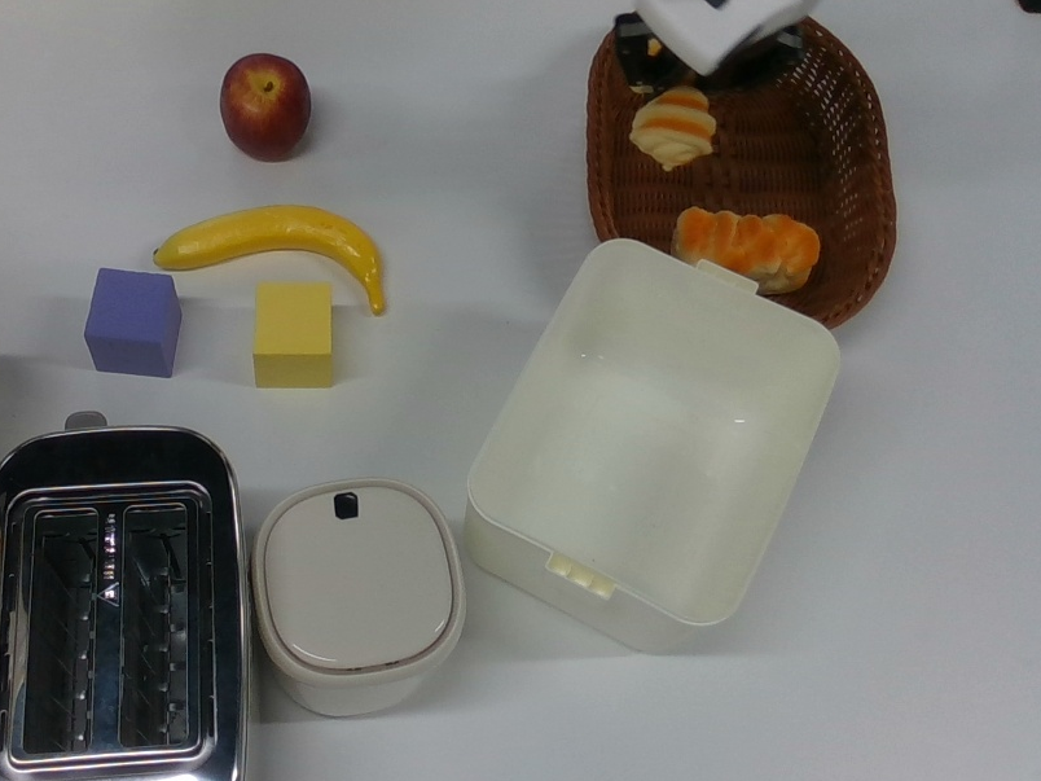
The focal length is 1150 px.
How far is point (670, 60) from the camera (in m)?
0.823
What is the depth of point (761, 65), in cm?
83.0
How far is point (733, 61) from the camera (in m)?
0.766
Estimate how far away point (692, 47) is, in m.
0.688
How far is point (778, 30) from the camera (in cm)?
73.9
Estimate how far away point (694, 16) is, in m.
0.685
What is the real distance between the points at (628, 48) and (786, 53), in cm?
11.2
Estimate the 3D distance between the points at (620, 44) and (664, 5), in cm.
11.7
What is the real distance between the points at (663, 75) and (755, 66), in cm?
6.7
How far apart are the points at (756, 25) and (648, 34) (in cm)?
12.3
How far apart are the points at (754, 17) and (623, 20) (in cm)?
14.3
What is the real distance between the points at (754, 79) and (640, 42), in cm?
9.5
